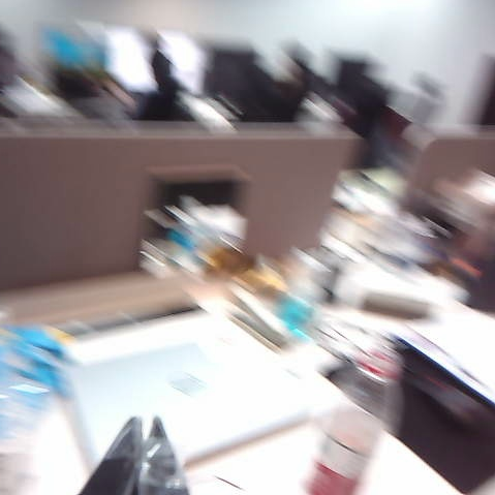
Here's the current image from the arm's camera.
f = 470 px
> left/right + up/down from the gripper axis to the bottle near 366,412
It's 17.3 cm right and 27.3 cm down.
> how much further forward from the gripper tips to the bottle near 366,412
Looks like 25.2 cm.
